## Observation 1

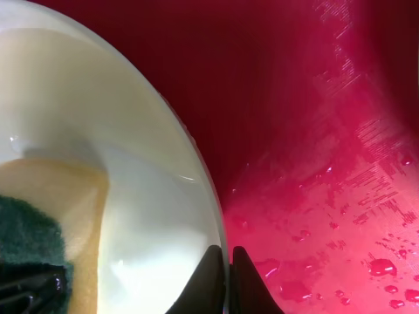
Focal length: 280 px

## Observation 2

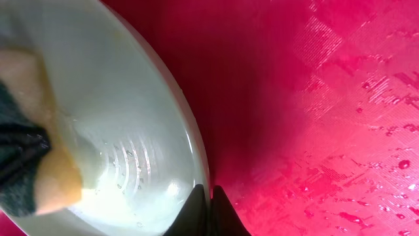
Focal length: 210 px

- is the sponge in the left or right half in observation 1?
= left
